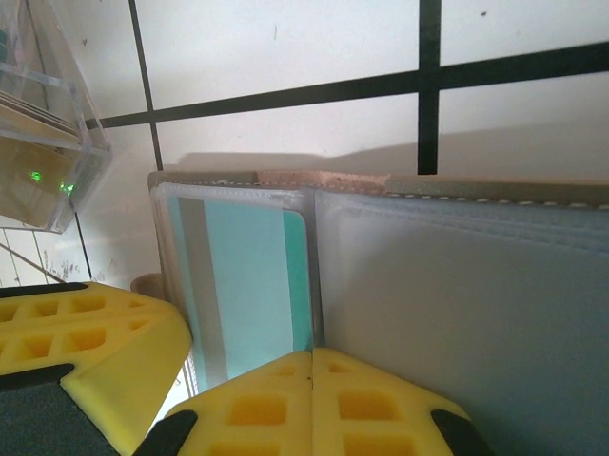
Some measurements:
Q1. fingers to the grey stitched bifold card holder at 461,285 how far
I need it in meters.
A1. 0.045

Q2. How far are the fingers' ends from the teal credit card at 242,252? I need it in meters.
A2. 0.036

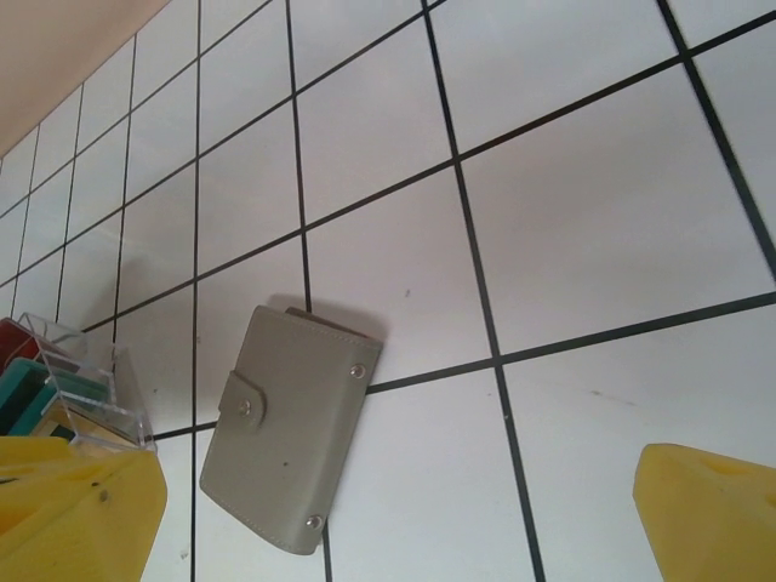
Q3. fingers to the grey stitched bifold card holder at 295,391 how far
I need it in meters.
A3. 0.147

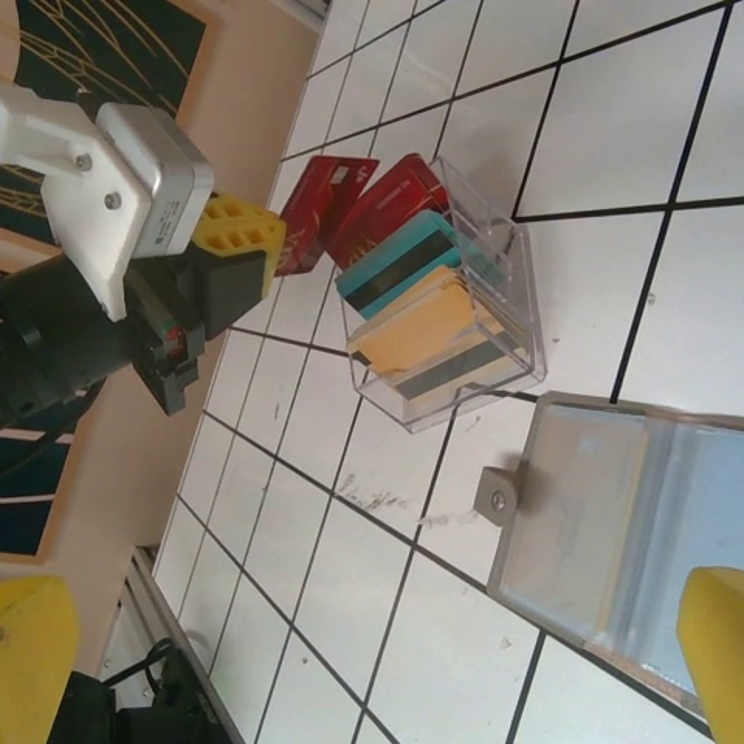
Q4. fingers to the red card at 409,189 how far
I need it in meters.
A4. 0.278

